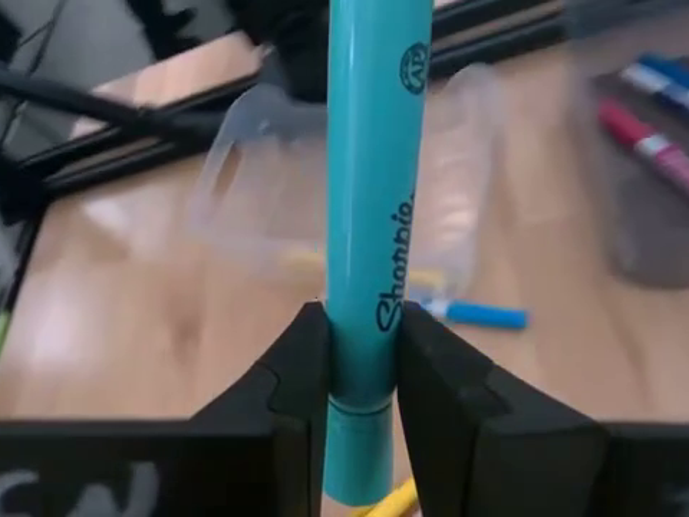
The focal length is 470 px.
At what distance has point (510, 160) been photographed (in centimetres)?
35.6

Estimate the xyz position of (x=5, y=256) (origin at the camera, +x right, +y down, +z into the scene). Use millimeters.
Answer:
(-360, -2, 466)

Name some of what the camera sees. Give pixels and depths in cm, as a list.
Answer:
- teal marker [371,216]: 8.8 cm

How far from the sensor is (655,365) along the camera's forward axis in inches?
10.33

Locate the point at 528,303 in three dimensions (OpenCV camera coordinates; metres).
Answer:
(0.116, 0.028, 0.299)

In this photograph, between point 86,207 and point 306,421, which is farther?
point 86,207

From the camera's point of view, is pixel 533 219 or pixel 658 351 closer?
pixel 658 351

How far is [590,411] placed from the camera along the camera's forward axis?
0.855 feet

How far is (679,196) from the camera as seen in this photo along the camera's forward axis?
0.995 ft

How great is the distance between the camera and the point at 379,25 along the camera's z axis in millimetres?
80

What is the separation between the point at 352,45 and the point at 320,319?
0.171ft

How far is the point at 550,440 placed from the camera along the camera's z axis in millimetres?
48

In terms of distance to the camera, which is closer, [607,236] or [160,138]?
[607,236]

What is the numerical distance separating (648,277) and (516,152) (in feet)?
0.423

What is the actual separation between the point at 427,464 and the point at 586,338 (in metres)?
0.234

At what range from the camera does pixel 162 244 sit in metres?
0.426

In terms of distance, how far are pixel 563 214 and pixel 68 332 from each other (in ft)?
1.385

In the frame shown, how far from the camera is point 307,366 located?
0.240ft
